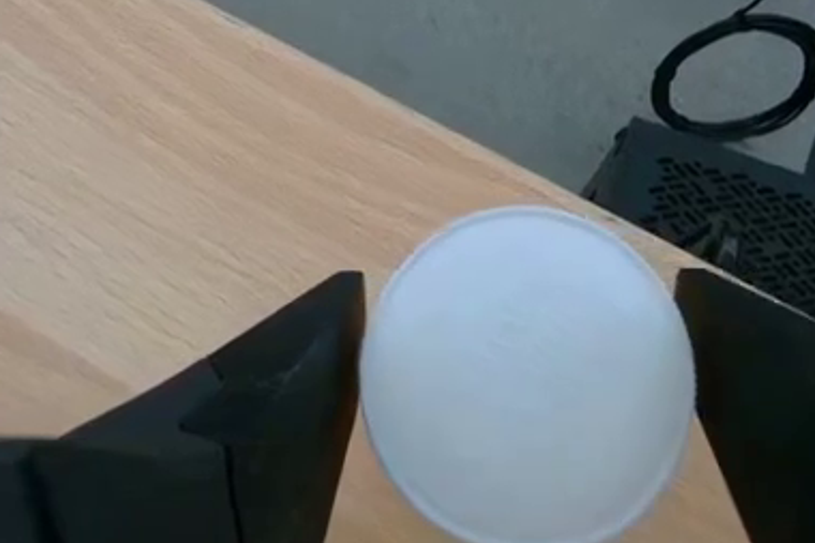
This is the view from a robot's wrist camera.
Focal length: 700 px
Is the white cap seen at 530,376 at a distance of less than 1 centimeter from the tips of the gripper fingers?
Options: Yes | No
No
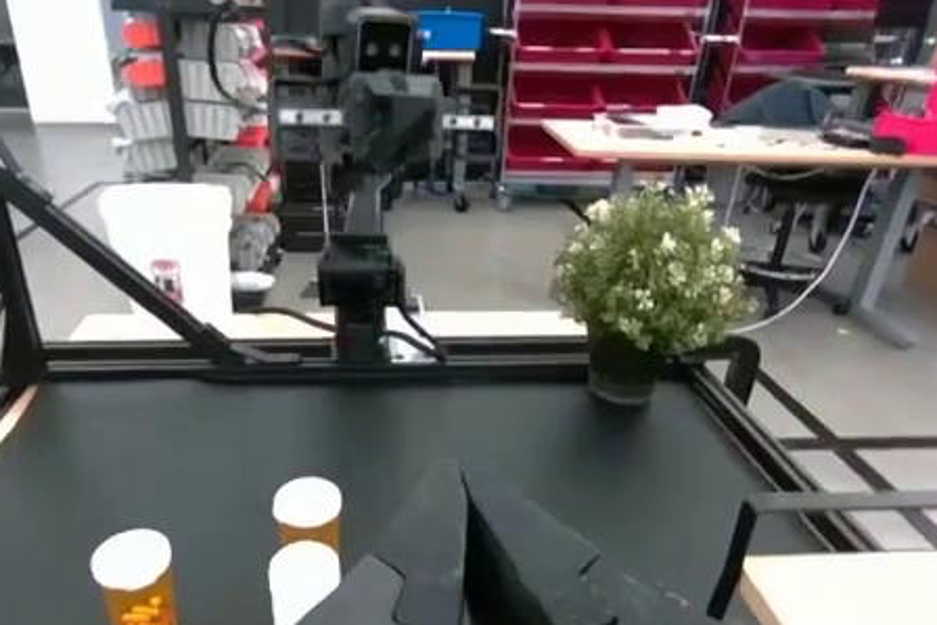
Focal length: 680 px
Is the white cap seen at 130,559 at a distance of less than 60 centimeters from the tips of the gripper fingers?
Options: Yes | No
Yes
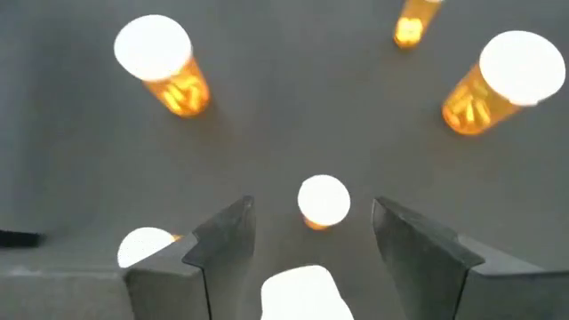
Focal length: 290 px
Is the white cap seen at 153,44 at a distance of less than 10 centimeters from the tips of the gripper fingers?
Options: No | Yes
No
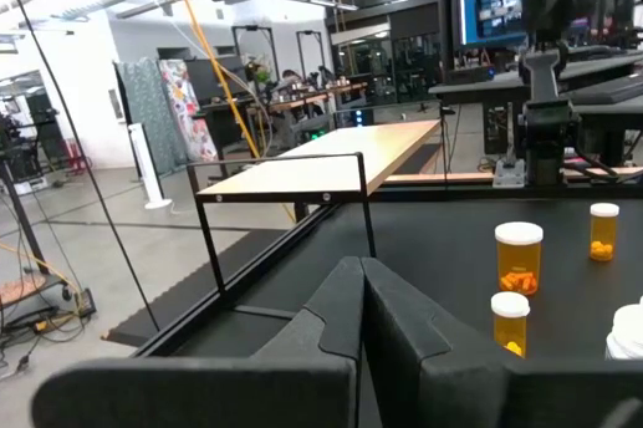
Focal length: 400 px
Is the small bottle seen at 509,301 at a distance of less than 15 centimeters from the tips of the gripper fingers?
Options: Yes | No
No
